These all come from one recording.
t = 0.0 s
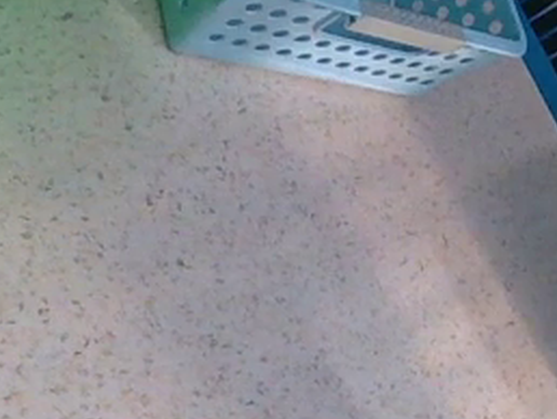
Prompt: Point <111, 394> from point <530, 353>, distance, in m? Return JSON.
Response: {"value_m": 0.284}

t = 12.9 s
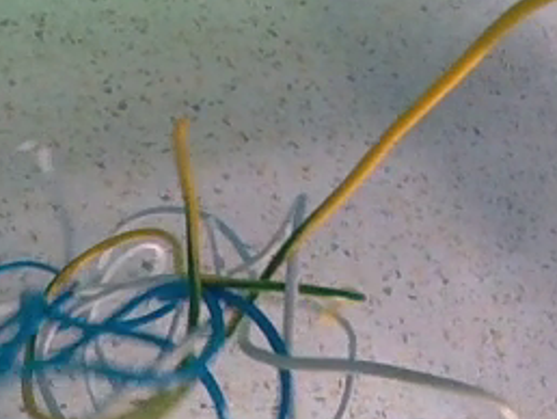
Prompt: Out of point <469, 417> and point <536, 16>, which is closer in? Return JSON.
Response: {"value": "point <469, 417>"}

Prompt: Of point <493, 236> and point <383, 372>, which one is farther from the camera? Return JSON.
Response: {"value": "point <493, 236>"}

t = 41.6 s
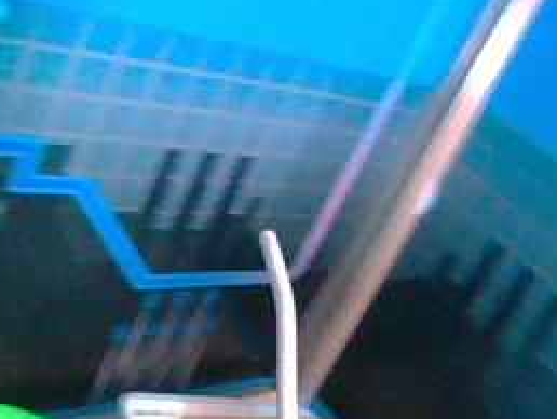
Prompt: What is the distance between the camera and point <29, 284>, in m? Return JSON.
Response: {"value_m": 0.726}

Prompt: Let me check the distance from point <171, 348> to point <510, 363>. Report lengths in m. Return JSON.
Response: {"value_m": 0.352}

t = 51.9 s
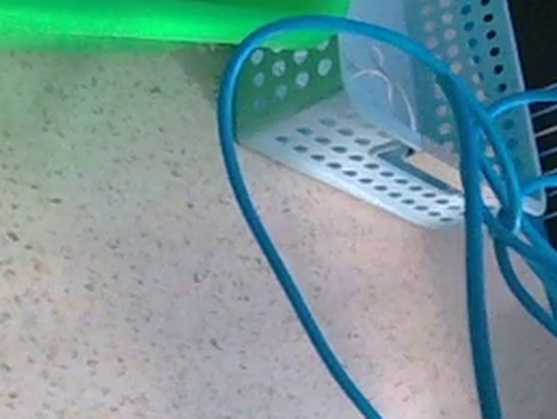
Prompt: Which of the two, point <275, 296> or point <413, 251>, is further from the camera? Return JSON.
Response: {"value": "point <413, 251>"}

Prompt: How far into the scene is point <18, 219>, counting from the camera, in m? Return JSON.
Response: {"value_m": 0.339}

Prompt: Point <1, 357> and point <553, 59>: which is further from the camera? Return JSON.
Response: {"value": "point <553, 59>"}

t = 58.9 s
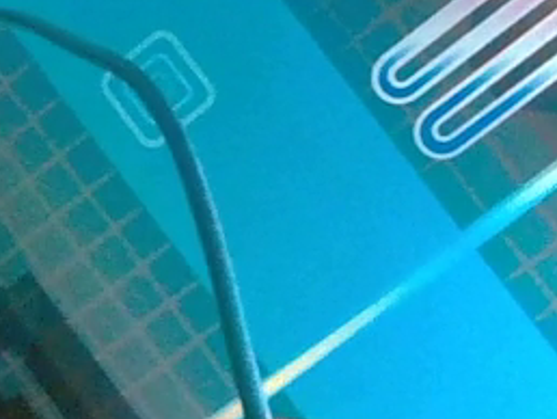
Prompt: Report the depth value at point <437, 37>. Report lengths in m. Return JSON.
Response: {"value_m": 0.643}

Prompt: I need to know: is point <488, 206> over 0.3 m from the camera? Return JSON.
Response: {"value": true}

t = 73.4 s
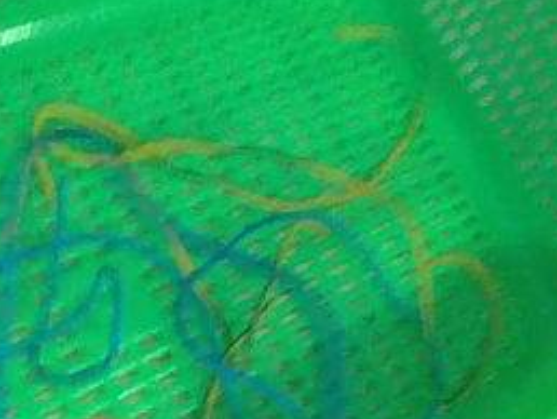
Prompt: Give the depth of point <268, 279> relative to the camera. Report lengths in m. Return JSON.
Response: {"value_m": 0.283}

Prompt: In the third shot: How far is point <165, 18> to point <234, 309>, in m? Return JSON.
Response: {"value_m": 0.385}

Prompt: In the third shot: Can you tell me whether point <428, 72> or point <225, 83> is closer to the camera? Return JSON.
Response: {"value": "point <225, 83>"}

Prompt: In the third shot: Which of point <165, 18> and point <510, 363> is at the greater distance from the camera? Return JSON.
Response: {"value": "point <510, 363>"}

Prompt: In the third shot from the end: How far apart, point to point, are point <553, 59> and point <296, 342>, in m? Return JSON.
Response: {"value_m": 0.449}

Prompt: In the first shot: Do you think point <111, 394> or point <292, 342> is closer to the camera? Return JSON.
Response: {"value": "point <111, 394>"}

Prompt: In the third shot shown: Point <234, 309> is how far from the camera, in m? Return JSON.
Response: {"value_m": 0.926}

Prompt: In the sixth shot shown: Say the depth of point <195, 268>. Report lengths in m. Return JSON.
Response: {"value_m": 0.277}

